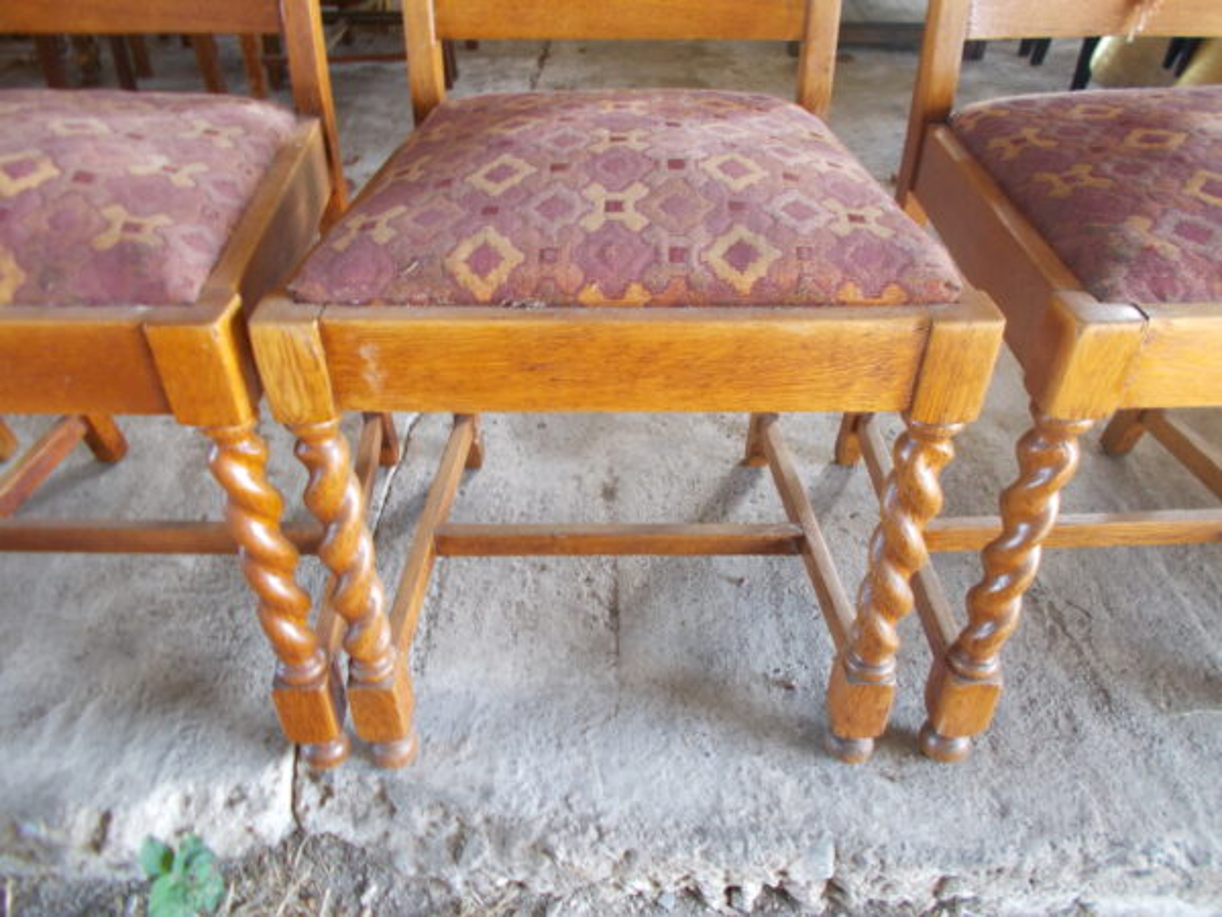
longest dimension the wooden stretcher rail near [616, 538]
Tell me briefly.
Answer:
close to 0.349 m
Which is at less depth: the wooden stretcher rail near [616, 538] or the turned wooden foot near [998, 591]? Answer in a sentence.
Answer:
The turned wooden foot is closer.
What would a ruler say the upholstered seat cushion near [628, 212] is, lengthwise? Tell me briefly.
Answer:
0.434 m.
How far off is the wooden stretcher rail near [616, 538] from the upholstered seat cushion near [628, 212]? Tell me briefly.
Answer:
Just about 0.390 m.
